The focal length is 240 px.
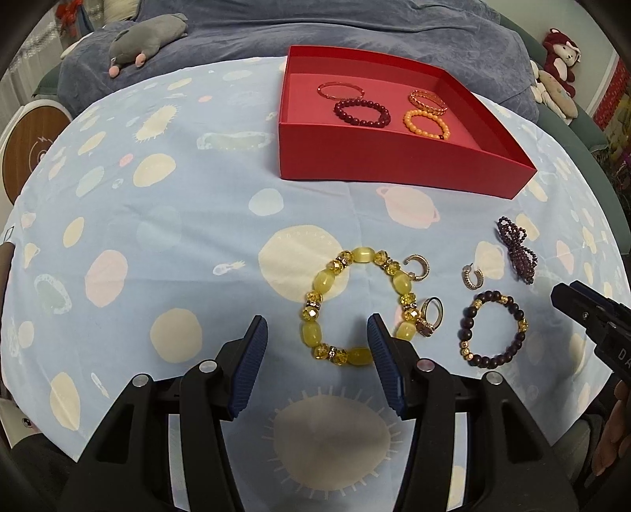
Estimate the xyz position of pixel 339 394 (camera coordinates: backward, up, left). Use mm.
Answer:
(-111, -72, -12)

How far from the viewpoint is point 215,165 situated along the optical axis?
17.6 centimetres

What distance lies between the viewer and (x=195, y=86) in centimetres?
26.1

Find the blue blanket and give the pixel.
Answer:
(355, 28)

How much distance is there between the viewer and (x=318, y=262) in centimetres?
14.5

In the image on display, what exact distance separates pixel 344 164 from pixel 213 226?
0.323 ft

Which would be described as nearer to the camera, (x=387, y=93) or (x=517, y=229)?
(x=517, y=229)

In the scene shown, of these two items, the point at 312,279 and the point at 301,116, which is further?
the point at 301,116

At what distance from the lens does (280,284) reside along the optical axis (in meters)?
0.137

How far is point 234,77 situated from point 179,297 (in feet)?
1.067

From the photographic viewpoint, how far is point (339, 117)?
0.220 metres

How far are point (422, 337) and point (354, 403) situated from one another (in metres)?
0.055

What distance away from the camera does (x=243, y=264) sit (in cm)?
14.1

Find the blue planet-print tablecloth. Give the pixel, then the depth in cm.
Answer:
[157, 236], 14.5 cm

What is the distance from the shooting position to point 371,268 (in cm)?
14.6

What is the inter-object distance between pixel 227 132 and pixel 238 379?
21.4 centimetres

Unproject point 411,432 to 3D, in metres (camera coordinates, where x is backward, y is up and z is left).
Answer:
(-0.101, -0.098, -0.053)

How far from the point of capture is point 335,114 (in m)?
0.222

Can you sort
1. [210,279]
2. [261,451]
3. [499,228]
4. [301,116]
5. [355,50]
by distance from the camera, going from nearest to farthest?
1. [261,451]
2. [210,279]
3. [499,228]
4. [301,116]
5. [355,50]
